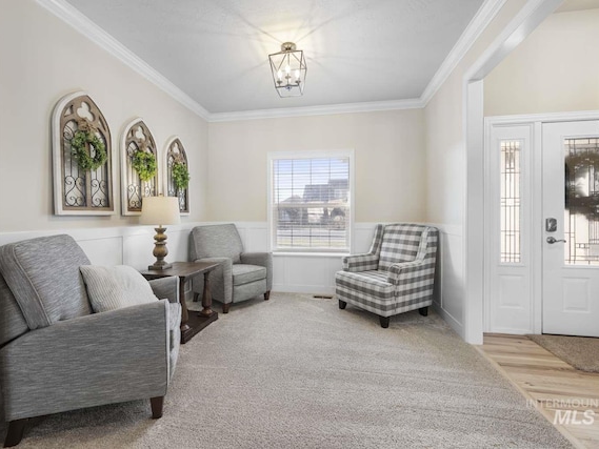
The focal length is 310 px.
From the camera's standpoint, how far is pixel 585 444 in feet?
5.15

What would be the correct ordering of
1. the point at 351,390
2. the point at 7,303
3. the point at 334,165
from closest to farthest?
1. the point at 7,303
2. the point at 351,390
3. the point at 334,165

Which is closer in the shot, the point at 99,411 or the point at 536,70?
the point at 99,411

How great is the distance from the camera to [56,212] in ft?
7.03

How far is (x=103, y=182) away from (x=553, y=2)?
325cm

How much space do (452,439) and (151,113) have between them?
11.9 feet

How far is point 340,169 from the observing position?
442 centimetres

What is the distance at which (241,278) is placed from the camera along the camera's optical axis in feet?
11.8

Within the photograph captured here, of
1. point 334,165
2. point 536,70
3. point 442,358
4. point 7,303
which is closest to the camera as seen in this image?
point 7,303

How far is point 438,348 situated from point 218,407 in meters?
1.82

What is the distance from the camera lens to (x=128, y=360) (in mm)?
1580

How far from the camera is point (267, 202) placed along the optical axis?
4559 millimetres

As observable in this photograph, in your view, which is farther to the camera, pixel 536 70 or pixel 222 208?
pixel 222 208

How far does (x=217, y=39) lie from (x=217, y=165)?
88.2 inches

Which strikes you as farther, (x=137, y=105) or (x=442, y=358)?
(x=137, y=105)

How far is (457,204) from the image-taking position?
3.01 meters

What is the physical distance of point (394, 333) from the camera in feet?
9.68

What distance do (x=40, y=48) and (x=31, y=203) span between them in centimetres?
104

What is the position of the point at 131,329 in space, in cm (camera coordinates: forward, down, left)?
(158, 54, 86)

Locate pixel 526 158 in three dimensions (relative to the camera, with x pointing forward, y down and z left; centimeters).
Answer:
(294, -61, -208)

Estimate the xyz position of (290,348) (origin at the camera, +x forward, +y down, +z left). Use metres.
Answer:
(2.61, 1.03, 0.08)

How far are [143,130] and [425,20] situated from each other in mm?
2692

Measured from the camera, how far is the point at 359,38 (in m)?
2.67
